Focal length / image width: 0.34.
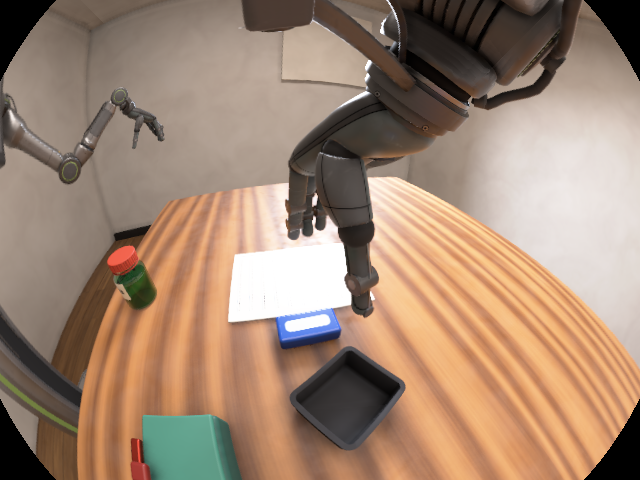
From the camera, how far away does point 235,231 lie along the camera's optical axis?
529 millimetres

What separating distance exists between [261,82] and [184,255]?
2.01 meters

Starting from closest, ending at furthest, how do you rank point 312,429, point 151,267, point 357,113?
point 357,113, point 312,429, point 151,267

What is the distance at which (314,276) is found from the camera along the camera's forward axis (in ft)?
1.28

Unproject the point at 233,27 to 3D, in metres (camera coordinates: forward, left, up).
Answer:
(1.222, 0.834, 2.049)

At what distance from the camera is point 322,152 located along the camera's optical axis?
0.14 m

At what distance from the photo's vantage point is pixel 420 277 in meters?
0.40

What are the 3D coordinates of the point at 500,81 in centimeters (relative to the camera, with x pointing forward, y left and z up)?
(5.4, -8.3, 7.3)

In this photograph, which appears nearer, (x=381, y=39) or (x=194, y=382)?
(x=194, y=382)

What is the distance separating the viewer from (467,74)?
5.5cm

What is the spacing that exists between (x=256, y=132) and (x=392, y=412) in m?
2.27

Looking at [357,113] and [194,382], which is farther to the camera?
[194,382]

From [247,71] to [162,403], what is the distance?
2.35 m

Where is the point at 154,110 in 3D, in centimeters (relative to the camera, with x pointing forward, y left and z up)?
(138.1, 161.0, 125.9)

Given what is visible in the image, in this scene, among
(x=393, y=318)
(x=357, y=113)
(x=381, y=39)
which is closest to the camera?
(x=357, y=113)

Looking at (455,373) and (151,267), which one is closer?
(455,373)

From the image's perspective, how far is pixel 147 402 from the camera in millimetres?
155

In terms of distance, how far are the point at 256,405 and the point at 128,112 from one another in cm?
98.7

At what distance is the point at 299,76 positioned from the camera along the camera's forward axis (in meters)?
1.70

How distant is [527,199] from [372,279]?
2191mm

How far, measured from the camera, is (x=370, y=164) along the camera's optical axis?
0.19 metres

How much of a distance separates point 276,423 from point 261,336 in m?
0.13

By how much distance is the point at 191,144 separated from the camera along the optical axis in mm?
1725
